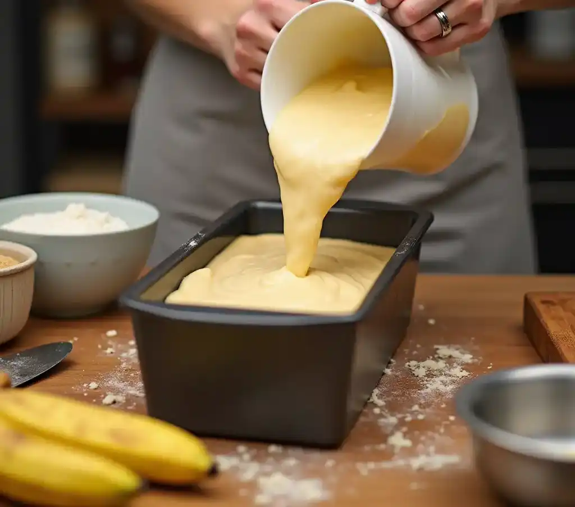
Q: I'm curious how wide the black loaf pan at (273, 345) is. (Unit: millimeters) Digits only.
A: 153
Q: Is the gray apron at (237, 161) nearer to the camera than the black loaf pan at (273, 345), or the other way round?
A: black loaf pan
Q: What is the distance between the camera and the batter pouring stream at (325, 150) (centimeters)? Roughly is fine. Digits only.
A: 101
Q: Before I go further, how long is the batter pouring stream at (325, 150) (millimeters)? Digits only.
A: 142
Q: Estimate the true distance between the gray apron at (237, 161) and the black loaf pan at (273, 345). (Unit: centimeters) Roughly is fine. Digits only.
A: 43
